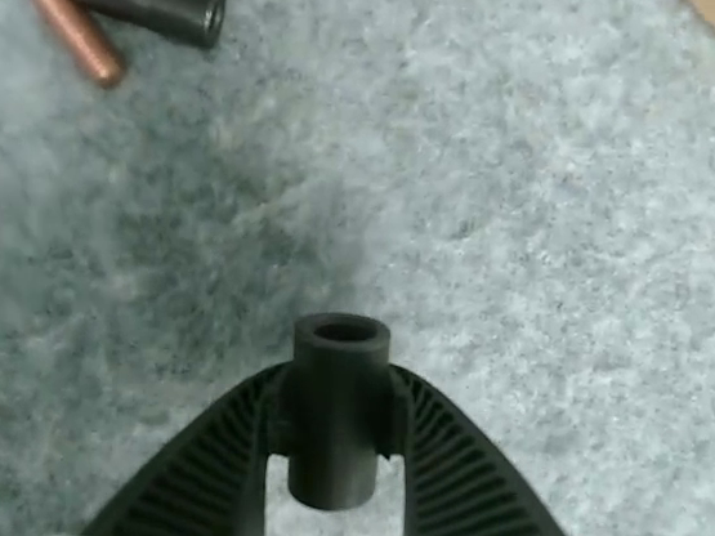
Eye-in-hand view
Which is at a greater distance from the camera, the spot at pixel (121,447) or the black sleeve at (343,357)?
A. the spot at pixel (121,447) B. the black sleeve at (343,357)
A

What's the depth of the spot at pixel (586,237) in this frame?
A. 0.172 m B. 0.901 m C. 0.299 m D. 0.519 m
A

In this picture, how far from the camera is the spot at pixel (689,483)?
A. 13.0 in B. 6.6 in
B

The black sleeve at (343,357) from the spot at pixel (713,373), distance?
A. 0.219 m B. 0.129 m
B

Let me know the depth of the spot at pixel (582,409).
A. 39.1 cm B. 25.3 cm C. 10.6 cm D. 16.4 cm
D

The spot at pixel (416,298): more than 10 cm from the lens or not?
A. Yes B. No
A

